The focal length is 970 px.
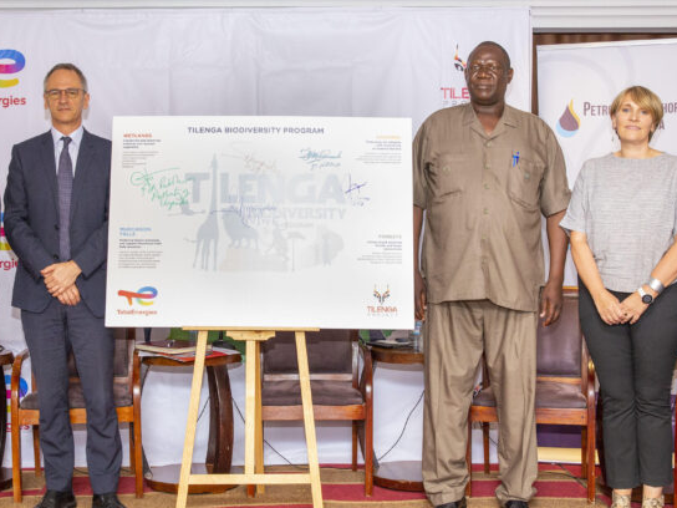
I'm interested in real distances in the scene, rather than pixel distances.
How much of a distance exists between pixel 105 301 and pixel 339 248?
980mm

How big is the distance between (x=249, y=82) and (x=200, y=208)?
1.51 metres

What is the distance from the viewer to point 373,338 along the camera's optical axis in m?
4.90

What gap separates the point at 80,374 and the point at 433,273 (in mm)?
1511

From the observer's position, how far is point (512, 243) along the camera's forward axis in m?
3.88

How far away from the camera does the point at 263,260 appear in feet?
12.4

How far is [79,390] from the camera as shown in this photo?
4365 mm

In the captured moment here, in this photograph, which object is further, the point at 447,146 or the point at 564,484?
the point at 564,484

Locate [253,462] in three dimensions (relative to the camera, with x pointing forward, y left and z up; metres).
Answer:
(3.79, 0.34, -0.82)

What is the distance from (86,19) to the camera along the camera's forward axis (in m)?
5.07

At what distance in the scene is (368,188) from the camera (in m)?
3.84

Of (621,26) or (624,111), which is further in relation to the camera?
(621,26)

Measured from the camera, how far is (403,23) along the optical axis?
5155mm

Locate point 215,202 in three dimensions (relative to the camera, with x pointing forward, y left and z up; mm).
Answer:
(3814, 486, 205)

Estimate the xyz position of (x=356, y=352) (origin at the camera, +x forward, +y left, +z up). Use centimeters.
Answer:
(515, -9, -52)

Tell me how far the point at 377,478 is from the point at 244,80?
2.16 meters

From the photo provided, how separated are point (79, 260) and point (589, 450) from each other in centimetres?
238

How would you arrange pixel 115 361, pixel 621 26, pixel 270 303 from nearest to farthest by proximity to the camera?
pixel 270 303 < pixel 115 361 < pixel 621 26

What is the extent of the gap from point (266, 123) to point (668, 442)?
204 cm

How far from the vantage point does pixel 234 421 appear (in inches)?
208

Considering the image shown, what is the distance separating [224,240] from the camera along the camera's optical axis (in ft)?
12.4

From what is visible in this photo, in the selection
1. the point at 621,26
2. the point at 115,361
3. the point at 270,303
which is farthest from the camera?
the point at 621,26

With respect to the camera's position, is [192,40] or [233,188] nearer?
[233,188]
